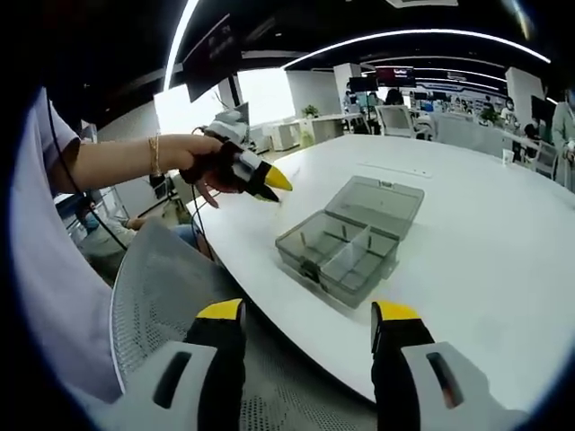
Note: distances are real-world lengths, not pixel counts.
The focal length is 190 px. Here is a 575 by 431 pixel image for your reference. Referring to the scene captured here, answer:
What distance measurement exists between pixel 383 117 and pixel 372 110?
211.3 centimetres

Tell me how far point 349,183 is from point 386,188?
0.086m

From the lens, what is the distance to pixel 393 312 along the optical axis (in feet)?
0.272

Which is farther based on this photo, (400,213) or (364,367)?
(400,213)

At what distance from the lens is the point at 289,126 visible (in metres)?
4.552

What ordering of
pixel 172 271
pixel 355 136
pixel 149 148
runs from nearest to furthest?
pixel 149 148 → pixel 172 271 → pixel 355 136

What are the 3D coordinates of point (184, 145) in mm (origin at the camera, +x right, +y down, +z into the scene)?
(-177, -112, 230)

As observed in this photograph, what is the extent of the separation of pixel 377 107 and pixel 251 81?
405.0 centimetres

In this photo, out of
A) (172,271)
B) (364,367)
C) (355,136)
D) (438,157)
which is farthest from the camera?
(355,136)

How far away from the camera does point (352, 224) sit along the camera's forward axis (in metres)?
0.319

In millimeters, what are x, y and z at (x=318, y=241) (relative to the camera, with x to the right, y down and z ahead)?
(31, 43, 354)

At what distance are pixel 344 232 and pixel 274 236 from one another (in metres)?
0.150

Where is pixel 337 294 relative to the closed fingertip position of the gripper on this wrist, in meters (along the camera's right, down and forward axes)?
(0.036, 0.045, 0.106)

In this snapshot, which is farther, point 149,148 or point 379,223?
point 379,223

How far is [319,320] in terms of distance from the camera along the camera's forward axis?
0.727 feet

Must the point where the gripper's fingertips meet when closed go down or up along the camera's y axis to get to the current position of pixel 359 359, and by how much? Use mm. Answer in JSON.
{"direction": "down", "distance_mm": 104}

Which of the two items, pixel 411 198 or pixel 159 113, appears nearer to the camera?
pixel 411 198

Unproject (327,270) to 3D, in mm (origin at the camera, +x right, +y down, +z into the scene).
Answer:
(33, 67, 239)

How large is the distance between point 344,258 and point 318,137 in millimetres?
4129

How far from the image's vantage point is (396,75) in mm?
1949

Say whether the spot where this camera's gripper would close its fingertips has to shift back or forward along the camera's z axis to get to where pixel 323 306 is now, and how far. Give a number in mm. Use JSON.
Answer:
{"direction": "forward", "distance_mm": 111}

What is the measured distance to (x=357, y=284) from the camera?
257 mm

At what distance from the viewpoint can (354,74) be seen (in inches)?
175.25

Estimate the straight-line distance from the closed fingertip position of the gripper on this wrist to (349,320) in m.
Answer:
0.123

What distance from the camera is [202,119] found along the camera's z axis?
3.625m

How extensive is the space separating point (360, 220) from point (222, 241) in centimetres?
31.6

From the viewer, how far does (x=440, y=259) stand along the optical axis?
24.8 cm
